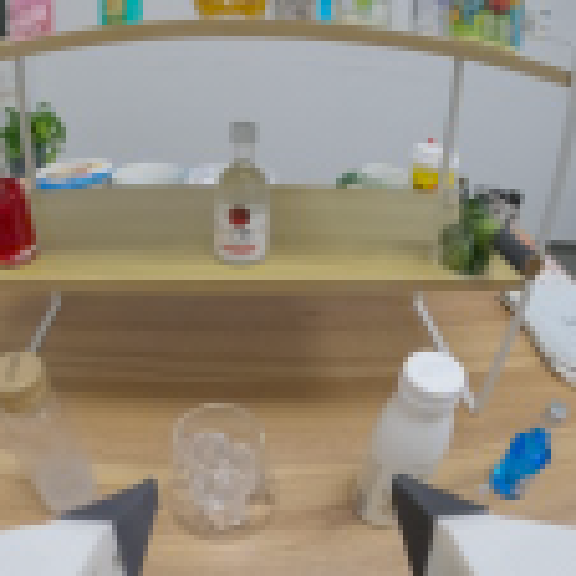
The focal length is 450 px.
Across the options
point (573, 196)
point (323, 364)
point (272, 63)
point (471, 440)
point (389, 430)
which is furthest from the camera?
point (573, 196)

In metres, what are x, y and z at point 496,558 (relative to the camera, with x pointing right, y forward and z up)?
(0.043, 0.070, -0.055)

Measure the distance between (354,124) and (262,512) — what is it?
79.52 inches

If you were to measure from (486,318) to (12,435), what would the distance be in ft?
1.815

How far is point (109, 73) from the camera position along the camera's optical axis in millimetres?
1787

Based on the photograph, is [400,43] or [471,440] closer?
[400,43]

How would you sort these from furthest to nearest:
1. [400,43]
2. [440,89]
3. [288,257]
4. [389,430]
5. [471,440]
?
1. [440,89]
2. [471,440]
3. [288,257]
4. [389,430]
5. [400,43]

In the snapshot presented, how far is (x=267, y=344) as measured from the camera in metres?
0.498

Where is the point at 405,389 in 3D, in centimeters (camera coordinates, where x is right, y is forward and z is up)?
(6.8, 24.8, -5.9)

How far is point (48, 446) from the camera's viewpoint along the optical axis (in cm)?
23.7

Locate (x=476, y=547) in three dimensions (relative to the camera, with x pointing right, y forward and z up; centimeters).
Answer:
(4.0, 7.6, -5.5)

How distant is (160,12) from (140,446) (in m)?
1.948

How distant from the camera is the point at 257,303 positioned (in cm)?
56.6

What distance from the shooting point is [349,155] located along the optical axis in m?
2.129

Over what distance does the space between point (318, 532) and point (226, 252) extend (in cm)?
22.4

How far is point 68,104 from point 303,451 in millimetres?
2076

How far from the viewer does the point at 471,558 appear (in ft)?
0.238

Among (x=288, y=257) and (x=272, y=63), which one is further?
(x=272, y=63)

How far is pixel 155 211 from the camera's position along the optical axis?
40.0cm

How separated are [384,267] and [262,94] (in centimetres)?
183.5

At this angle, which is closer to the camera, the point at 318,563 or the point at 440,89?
the point at 318,563

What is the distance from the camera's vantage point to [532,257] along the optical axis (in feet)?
0.856

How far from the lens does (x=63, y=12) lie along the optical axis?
5.204 feet
